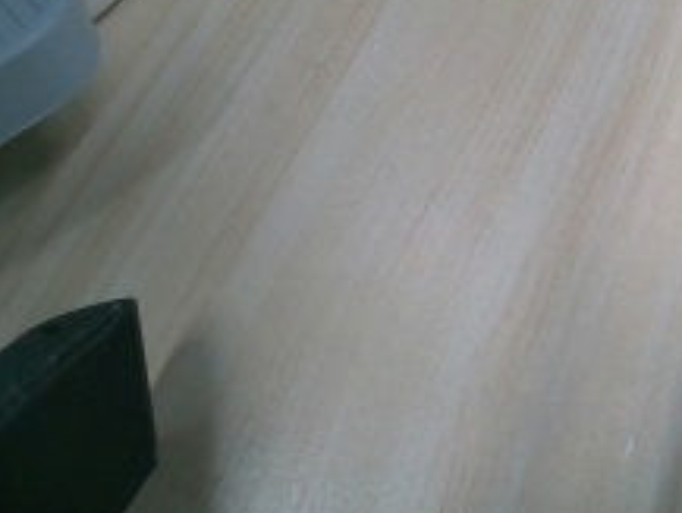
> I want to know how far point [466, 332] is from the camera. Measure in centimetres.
10.1
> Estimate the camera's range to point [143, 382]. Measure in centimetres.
8.2
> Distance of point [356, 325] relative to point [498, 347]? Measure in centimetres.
2.2
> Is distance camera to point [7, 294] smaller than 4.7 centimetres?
no
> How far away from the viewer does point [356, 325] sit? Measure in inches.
4.1
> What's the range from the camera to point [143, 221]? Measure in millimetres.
116
